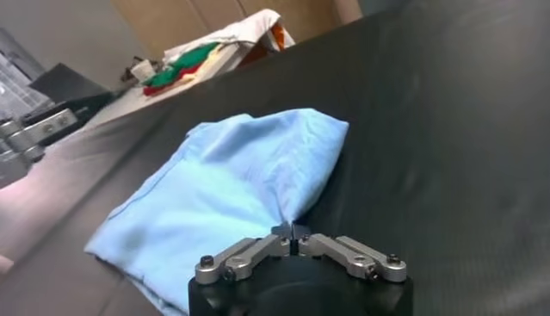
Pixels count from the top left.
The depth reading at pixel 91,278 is 338 millimetres.
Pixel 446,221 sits 177 millimetres from the camera.
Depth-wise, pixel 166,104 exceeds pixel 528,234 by 609 millimetres.
